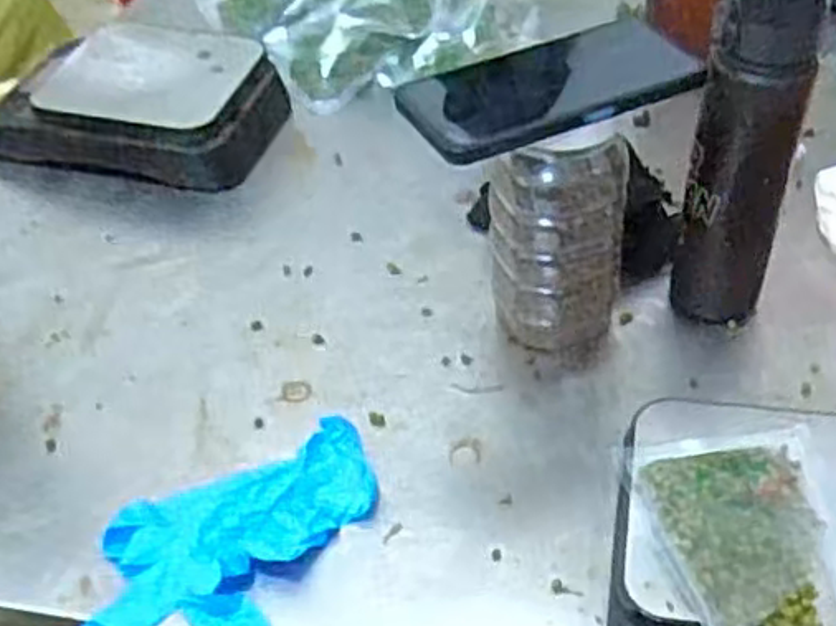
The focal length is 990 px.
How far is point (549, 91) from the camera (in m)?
0.546
